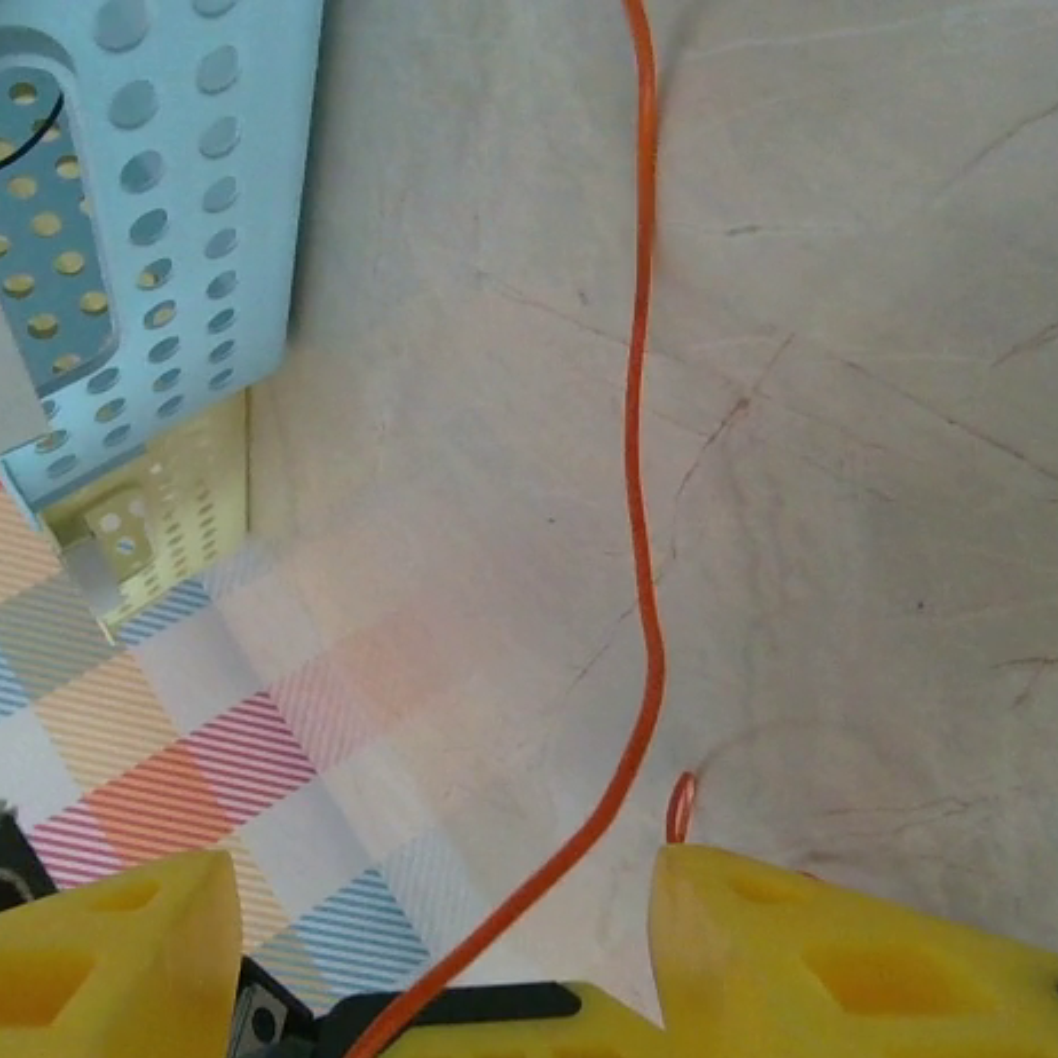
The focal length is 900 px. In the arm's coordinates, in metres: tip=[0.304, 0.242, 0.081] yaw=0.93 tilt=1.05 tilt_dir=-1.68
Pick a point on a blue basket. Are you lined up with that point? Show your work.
Blue basket: pixel (166, 207)
Where the gripper would land if lowered vertically: (880, 584)
Gap right in the picture: about -0.128 m
Gap up in the picture: about 0.006 m
Picture right, in the arm's axes = (cos(yaw), sin(yaw)) = (cos(0.93), sin(0.93)) = (0.598, 0.802)
Picture up, in the arm's axes = (-sin(yaw), cos(yaw)) = (-0.802, 0.598)
Move = gap right * picture right + gap up * picture up = -0.128 * (0.598, 0.802) + 0.006 * (-0.802, 0.598) = (-0.081, -0.099) m
Target = tip + move = (0.304, 0.242) + (-0.081, -0.099) = (0.223, 0.143) m
Distance to move = sqrt((-0.081)^2 + (-0.099)^2) = 0.128 m
Lined up (within 0.02 m)? 0.128 >= 0.02, so no
